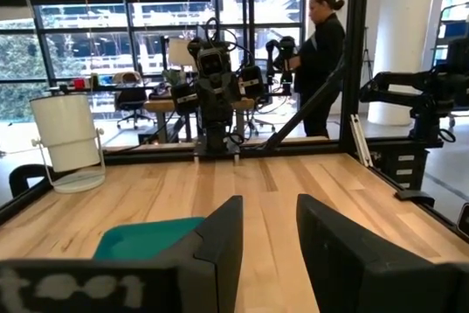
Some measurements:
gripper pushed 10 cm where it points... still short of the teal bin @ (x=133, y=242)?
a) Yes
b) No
a) Yes
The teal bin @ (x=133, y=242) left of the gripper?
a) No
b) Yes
b) Yes
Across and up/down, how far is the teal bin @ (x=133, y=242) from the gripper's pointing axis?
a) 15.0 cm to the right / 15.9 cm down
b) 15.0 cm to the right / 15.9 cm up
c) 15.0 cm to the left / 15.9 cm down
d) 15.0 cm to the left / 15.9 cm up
c) 15.0 cm to the left / 15.9 cm down
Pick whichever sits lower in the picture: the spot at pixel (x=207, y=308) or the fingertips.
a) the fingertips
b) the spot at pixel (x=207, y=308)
b) the spot at pixel (x=207, y=308)
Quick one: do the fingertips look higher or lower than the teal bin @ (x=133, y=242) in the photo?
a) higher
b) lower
a) higher
